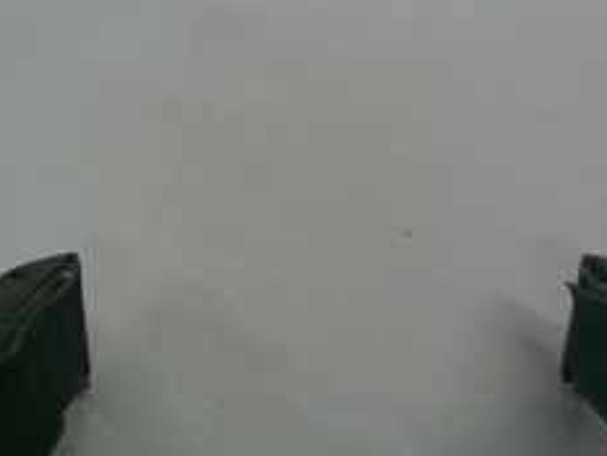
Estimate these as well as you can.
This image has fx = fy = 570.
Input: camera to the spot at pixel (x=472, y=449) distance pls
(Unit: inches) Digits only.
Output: 3.9
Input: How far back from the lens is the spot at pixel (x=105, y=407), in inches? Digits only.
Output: 3.9
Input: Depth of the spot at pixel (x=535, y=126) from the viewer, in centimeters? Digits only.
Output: 13.2
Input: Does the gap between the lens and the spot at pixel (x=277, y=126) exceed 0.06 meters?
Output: Yes
